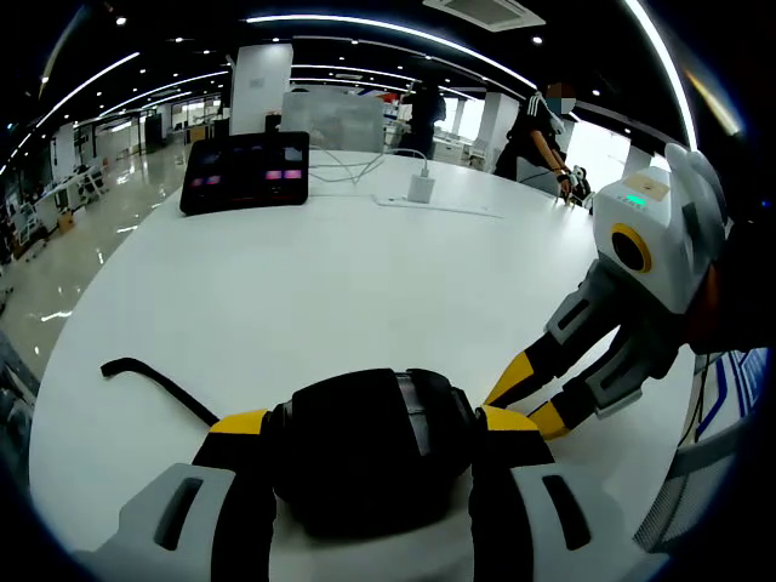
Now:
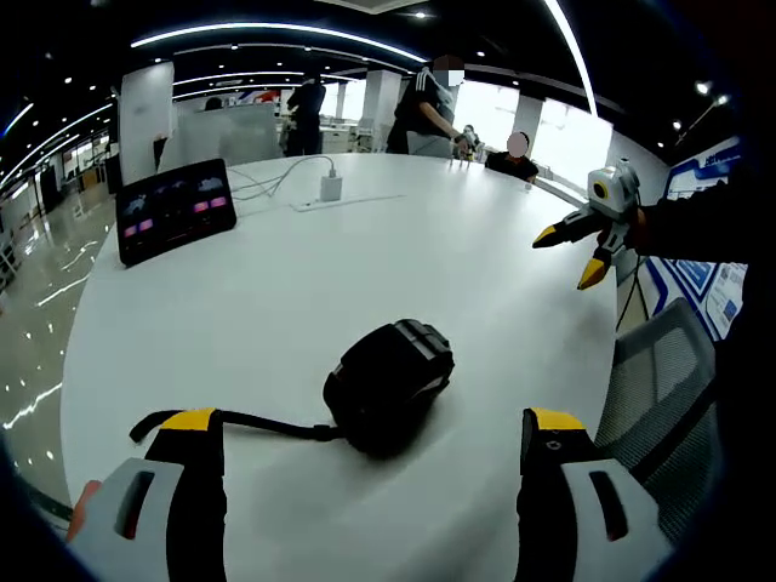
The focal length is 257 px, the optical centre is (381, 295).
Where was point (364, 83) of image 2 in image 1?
[482, 103]
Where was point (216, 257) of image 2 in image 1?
[271, 228]
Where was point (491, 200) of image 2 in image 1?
[587, 248]
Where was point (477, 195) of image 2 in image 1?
[574, 239]
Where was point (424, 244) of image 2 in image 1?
[507, 274]
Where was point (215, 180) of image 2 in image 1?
[294, 151]
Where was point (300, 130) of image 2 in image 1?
[411, 134]
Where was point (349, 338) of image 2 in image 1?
[370, 361]
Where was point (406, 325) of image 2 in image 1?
[418, 381]
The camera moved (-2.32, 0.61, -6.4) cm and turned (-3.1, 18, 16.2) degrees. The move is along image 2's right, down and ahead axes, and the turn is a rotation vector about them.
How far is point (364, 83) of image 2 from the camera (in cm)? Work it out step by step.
Same point in image 1: (482, 103)
Lens distortion: too large to triangulate
Depth ≈ 473.2 cm
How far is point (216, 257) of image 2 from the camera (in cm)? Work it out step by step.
Same point in image 1: (271, 228)
Lens distortion: too large to triangulate
Depth ≈ 31.8 cm
